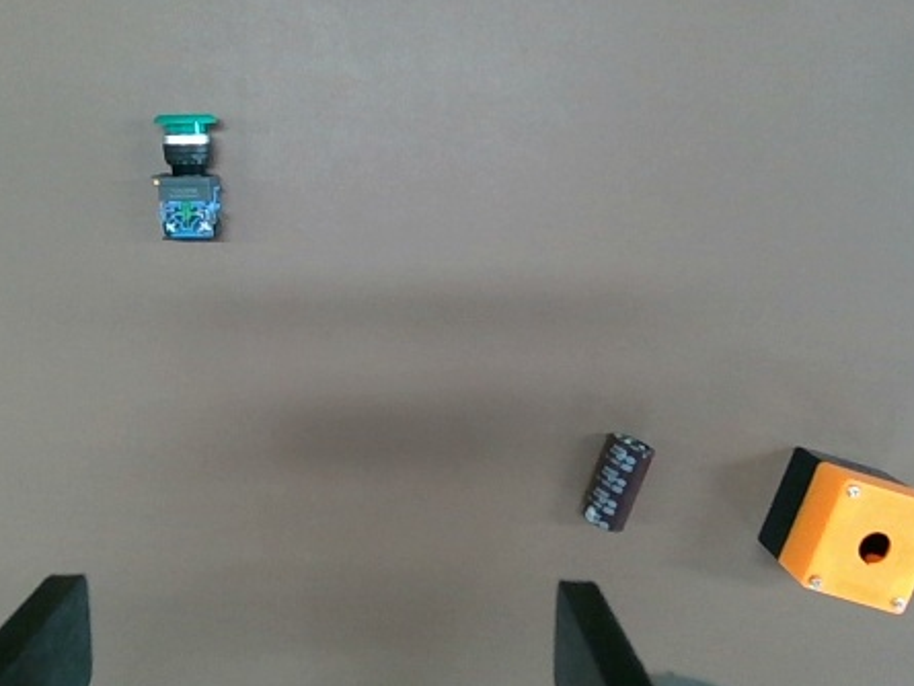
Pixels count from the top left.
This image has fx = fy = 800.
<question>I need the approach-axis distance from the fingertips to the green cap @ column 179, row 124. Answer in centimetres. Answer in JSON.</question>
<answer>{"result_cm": 34.4}</answer>
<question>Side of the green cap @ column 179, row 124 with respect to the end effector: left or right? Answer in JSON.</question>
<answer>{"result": "left"}</answer>
